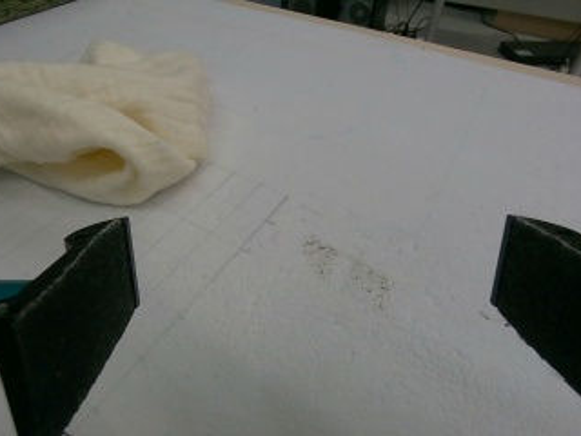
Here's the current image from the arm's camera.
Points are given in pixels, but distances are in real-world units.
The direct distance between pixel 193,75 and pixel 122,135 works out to nine centimetres.
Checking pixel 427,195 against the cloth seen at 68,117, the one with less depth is the cloth seen at 68,117.
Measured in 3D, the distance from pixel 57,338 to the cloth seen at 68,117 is seventeen centimetres.
